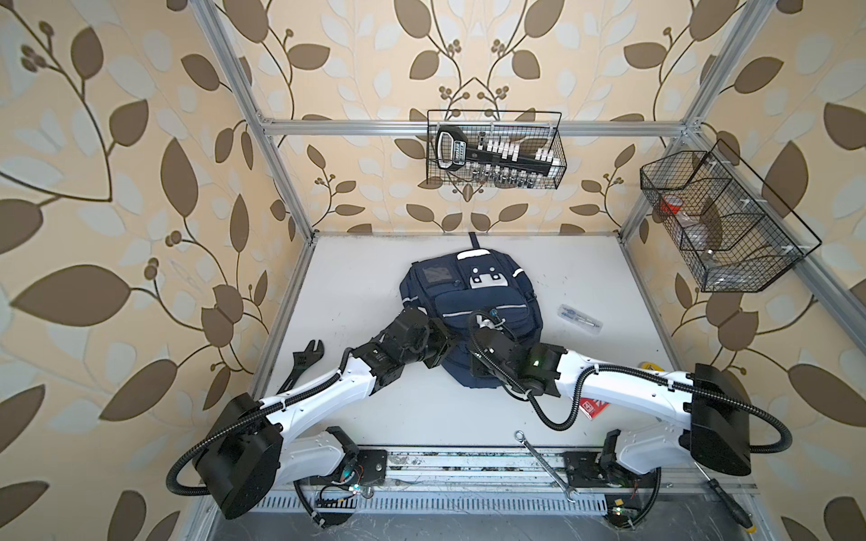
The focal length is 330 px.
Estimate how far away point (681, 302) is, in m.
0.983
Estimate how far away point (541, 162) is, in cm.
83.4
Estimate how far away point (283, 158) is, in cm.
103.5
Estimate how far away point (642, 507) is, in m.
0.707
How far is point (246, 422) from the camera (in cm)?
41.6
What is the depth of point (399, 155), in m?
1.018
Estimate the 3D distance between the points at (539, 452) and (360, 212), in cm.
92.6
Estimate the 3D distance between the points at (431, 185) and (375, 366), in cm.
71.2
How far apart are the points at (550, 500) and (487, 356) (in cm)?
40.9
